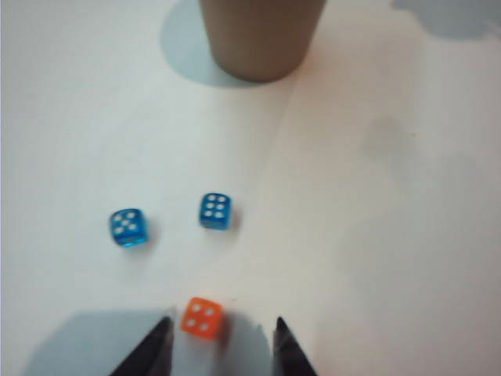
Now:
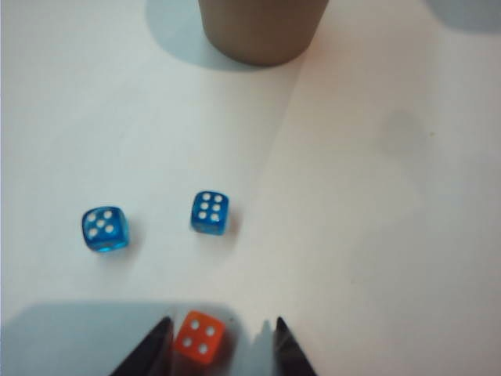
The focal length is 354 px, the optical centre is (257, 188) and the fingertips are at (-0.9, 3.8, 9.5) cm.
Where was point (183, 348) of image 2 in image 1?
[187, 327]
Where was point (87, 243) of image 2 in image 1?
[114, 239]
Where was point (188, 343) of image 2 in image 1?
[191, 323]
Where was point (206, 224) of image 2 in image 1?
[212, 220]
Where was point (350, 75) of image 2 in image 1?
[341, 86]
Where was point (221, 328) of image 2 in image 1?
[219, 309]
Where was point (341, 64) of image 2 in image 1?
[333, 76]
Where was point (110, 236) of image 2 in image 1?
[133, 233]
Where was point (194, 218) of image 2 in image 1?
[201, 216]
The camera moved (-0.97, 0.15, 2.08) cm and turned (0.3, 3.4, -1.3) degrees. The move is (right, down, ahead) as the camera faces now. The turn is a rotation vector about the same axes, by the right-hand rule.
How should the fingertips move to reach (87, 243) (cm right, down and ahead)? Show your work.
Match in image 1: (114, 239)
Lens distortion: small
With the camera's turn undone = (114, 239) rotated by (-0.3, -3.4, 1.3) degrees = (88, 239)
Shift in y = 239 - 243 = -4 px, too small to triangulate
Depth by eye ~ 11.1 cm
Right of the camera = (x - centre x) * depth / focal length = (87 - 257) * 11.1 / 354 = -5.3 cm
Down from the camera = (y - centre y) * depth / focal length = (243 - 188) * 11.1 / 354 = 1.7 cm
From the fingertips = (right, down, depth) - fingertips = (-5.3, 1.7, 11.1) - (-0.9, 3.8, 9.5) = (-4.4, -2.1, 1.6) cm
Between the fingers? no
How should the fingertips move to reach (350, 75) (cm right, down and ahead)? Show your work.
Match in image 1: (341, 86)
Lens distortion: small
With the camera's turn undone = (341, 86) rotated by (-0.3, -3.4, 1.3) degrees = (321, 91)
Shift in x = 321 - 350 = -29 px
Pixels from centre = 321 - 257 = 64 px
Depth = (focal length * move right - pixels from centre * move ahead) / shift = (354 * (-0.97) - 64 * 2.08) / (-29) = (-343.38 - 133.12) / (-29) = -476.5 / (-29) = 16.4 cm
Right of the camera = (x - centre x) * depth / focal length = (350 - 257) * 16.4 / 354 = 4.3 cm
Down from the camera = (y - centre y) * depth / focal length = (75 - 188) * 16.4 / 354 = -5.2 cm
From the fingertips = (right, down, depth) - fingertips = (4.3, -5.2, 16.4) - (-0.9, 3.8, 9.5) = (5.2, -9.0, 6.9) cm
Between the fingers? no
